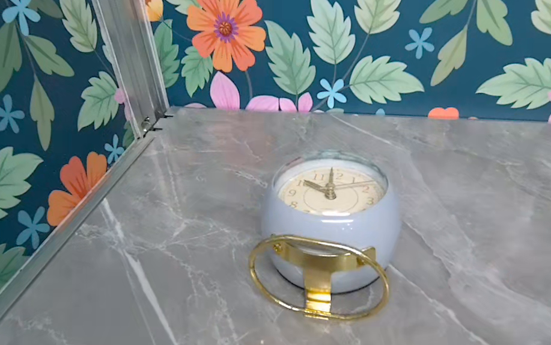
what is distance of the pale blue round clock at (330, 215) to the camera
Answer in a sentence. That's 23.2 centimetres.
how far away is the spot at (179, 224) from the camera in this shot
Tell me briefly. Around 33.0 centimetres.
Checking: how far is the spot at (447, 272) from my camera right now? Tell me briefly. Looks like 25.7 centimetres.
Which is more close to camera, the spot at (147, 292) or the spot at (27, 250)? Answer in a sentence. I'd say the spot at (147, 292).
